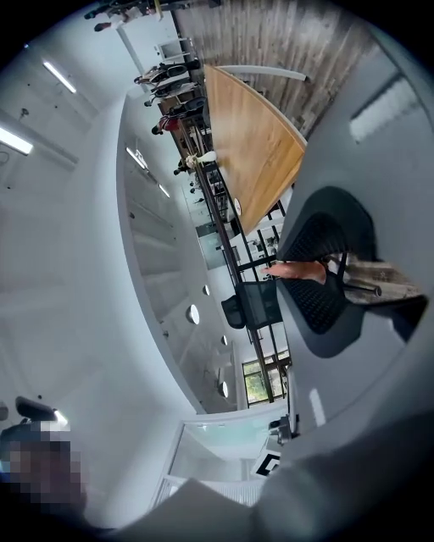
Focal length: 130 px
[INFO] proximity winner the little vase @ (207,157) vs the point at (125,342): the little vase @ (207,157)
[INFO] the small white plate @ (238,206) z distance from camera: 1.04 m
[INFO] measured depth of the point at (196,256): 6.62 m
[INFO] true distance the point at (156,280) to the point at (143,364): 3.43 m
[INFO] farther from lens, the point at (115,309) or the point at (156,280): the point at (156,280)
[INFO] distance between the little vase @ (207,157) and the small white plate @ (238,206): 0.67 m
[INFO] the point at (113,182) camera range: 1.36 m
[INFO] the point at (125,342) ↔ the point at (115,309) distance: 0.50 m
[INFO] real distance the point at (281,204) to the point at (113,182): 2.31 m
